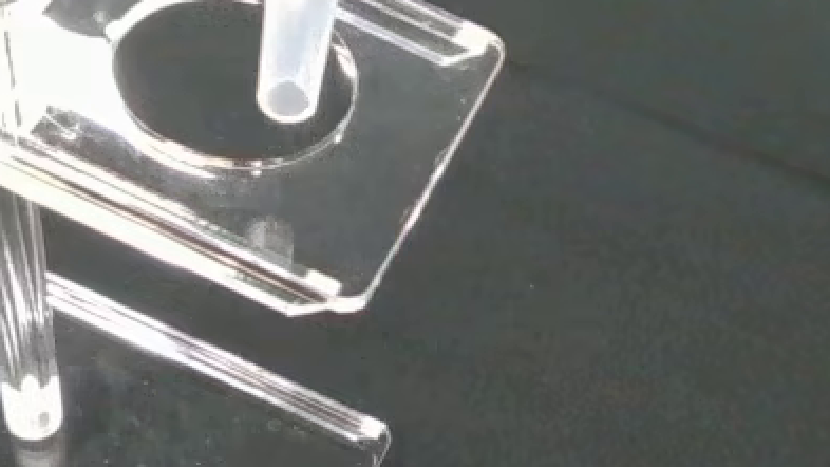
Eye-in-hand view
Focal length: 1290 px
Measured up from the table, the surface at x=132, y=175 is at 18.3 centimeters.
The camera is 36.9 centimeters above the table.
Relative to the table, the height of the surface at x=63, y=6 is 18.5 centimeters.
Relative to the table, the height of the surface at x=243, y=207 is 18.4 centimeters.
